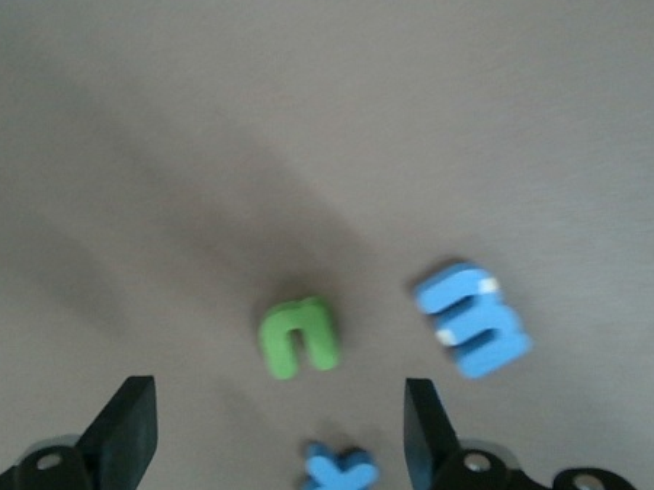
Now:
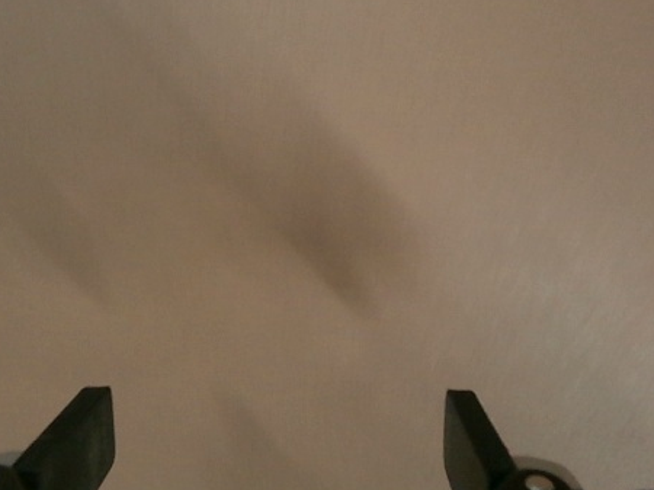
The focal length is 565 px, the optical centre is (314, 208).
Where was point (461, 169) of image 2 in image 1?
out of view
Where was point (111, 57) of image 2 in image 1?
out of view
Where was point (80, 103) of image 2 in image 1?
out of view
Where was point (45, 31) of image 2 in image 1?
out of view
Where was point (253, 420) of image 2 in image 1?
[476, 24]
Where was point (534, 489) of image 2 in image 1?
on the gripper
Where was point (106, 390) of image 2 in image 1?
on the gripper
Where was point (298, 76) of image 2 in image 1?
out of view
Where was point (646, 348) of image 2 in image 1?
out of view
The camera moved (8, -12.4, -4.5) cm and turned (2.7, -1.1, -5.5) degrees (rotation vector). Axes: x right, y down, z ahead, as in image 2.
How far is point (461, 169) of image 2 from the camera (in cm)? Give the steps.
In image 1: out of view, so can't triangulate
Depth by eye ≈ 19.5 cm
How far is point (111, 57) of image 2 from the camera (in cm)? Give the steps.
In image 1: out of view, so can't triangulate
Depth by eye ≈ 19.5 cm
